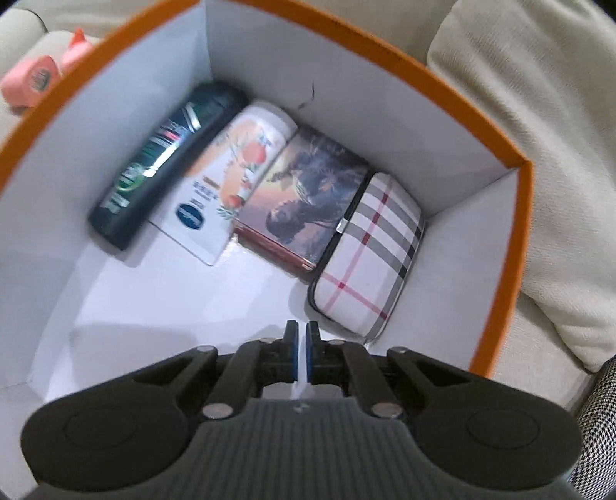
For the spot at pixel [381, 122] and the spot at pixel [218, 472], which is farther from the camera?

the spot at pixel [381, 122]

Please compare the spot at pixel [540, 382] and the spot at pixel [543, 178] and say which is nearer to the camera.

the spot at pixel [543, 178]

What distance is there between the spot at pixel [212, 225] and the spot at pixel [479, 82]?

205 millimetres

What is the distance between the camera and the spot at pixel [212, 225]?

181 millimetres

